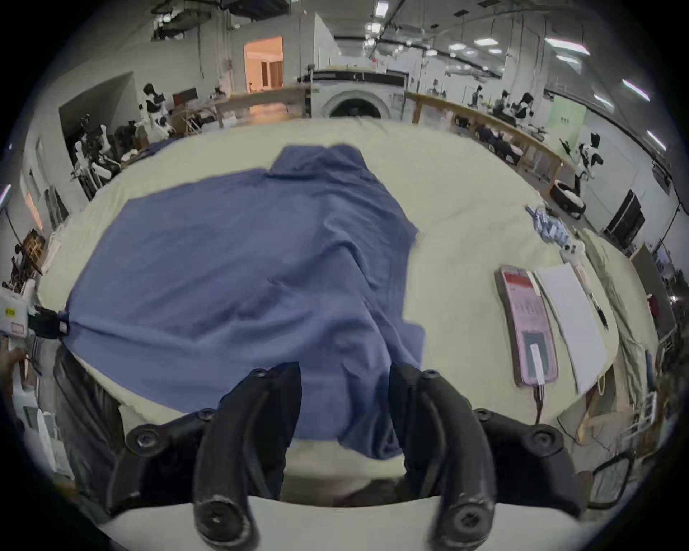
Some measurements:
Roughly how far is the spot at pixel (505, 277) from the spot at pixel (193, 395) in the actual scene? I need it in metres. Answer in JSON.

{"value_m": 0.38}

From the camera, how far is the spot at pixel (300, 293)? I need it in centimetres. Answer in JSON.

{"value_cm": 20}

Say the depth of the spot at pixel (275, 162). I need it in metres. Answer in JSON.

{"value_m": 0.33}

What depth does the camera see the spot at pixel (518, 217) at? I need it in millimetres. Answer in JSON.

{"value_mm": 332}

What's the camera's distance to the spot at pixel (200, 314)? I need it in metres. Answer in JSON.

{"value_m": 0.18}

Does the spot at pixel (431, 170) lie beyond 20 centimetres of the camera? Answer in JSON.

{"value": true}

